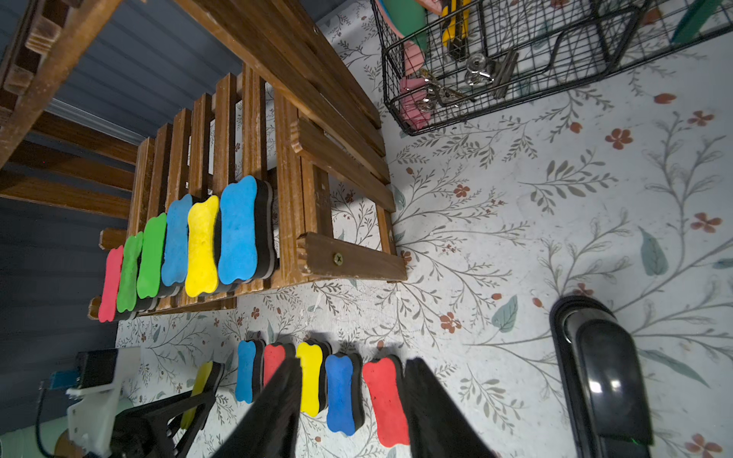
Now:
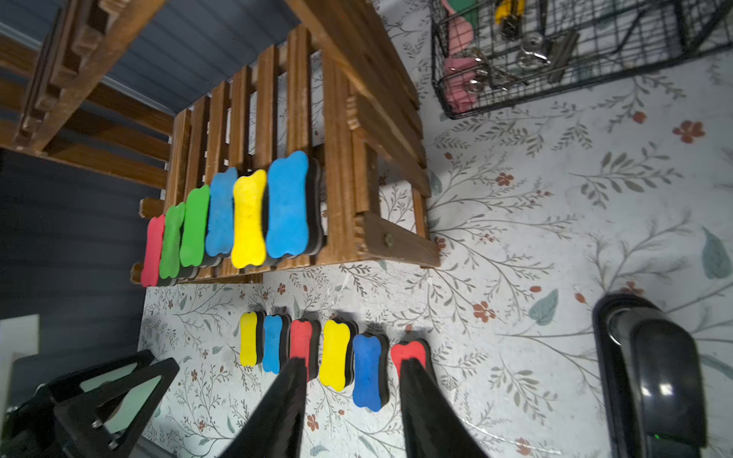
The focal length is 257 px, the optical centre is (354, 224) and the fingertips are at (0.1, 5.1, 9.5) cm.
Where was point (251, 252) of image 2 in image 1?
[204, 280]
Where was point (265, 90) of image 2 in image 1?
[222, 117]
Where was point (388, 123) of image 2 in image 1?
[341, 143]
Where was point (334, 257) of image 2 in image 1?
[286, 279]
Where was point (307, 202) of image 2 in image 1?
[256, 226]
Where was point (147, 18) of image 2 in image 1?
[77, 56]
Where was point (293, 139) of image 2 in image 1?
[247, 163]
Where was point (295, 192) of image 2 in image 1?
[245, 216]
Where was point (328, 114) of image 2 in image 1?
[279, 138]
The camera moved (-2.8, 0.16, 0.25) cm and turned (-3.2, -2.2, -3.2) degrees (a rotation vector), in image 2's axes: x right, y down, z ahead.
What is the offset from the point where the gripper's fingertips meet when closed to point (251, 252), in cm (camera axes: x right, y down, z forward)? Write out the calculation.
In image 1: (204, 280)
Lens distortion: small
Corrected for the turn = (204, 280) rotated by (3.2, 2.2, 3.2) degrees = (216, 256)
Shift in x = 216 − 251 = -35 px
Pixels from centre = 216 − 354 = -138 px
Depth = (focal length × move right − pixels from centre × move ahead) ÷ shift = (257 × (-2.8) − (-138) × 0.25) ÷ (-35) = (-719.6 − (-34.5)) ÷ (-35) = -685.1 ÷ (-35) = 19.6 cm
Right of the camera = (x − centre x) × depth ÷ focal length = (251 − 354) × 19.6 ÷ 257 = -7.9 cm
Down from the camera = (y − centre y) × depth ÷ focal length = (252 − 224) × 19.6 ÷ 257 = 2.1 cm
From the fingertips = (right, down, depth) − fingertips = (-7.9, 2.1, 19.6) − (0.1, 5.1, 9.5) = (-8.0, -3.0, 10.1) cm
Would closing now pinch that exact spot? no
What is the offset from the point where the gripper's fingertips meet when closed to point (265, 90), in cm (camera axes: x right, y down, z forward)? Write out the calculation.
In image 1: (222, 117)
Lens distortion: small
Corrected for the turn = (222, 117) rotated by (3.2, 2.2, 3.2) degrees = (238, 95)
Shift in x = 238 − 265 = -27 px
Pixels from centre = 238 − 354 = -116 px
Depth = (focal length × move right − pixels from centre × move ahead) ÷ shift = (257 × (-2.8) − (-116) × 0.25) ÷ (-27) = (-719.6 − (-29)) ÷ (-27) = -690.6 ÷ (-27) = 25.6 cm
Right of the camera ≈ -8.8 cm
Down from the camera ≈ -12.4 cm
From the fingertips = (right, down, depth) − fingertips = (-8.8, -12.4, 25.6) − (0.1, 5.1, 9.5) = (-8.9, -17.5, 16.1) cm
Would closing now pinch that exact spot? no
